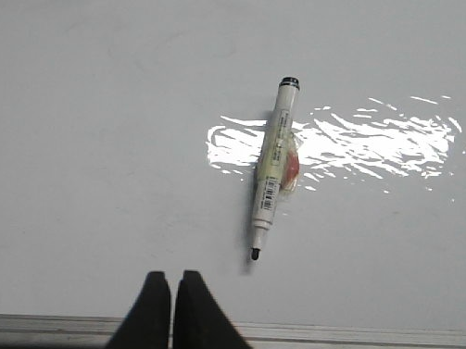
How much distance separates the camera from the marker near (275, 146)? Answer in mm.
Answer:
Approximately 324 millimetres.
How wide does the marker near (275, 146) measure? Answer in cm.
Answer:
1.9 centimetres or so.
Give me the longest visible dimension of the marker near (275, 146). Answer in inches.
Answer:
About 5.3 inches, I think.
